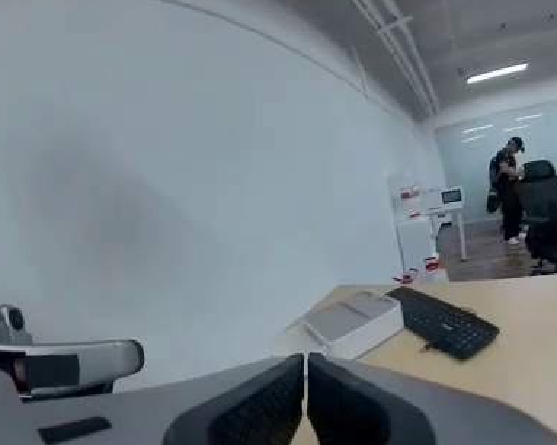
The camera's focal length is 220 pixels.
From the point at x=243, y=314, how far is the keyboard @ x=444, y=322? [feet]
Answer:
approximately 2.0 feet
Calculate the distance from the point at x=416, y=224 to the point at x=373, y=58. [feet]
Answer:
approximately 7.7 feet
Which is closer: the point at x=373, y=58, the point at x=181, y=226?
Answer:
the point at x=181, y=226
What depth would a depth sensor at the camera report for the keyboard @ x=444, y=322? [feet]
Answer:
approximately 1.5 feet
Distance between the point at x=181, y=226 and the point at x=399, y=208 please
[feet]
Answer:
approximately 5.9 feet
Is the point at x=399, y=208 nearer to the camera than the point at x=470, y=138, or the other way round?
Answer:
the point at x=399, y=208
What's the distance from my viewpoint to the point at x=416, y=224? [feet]
Answer:
approximately 5.5 feet
Which is nearer to us in this shot, the point at x=243, y=314 or the point at x=307, y=313?
Answer:
the point at x=243, y=314
